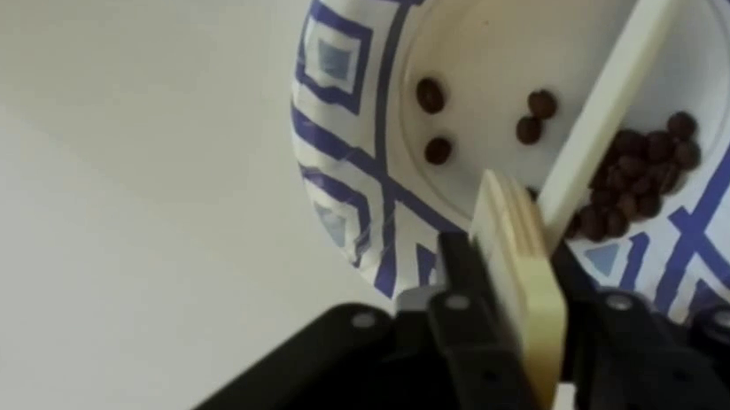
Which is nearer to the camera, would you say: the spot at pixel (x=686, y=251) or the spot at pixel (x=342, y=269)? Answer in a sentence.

Out of the spot at pixel (x=686, y=251) and the spot at pixel (x=342, y=269), closest to the camera is the spot at pixel (x=686, y=251).

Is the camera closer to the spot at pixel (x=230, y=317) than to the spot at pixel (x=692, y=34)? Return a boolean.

false

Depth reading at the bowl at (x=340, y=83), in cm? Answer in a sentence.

The distance from the camera to the bowl at (x=340, y=83) comes out to 18.2 cm.

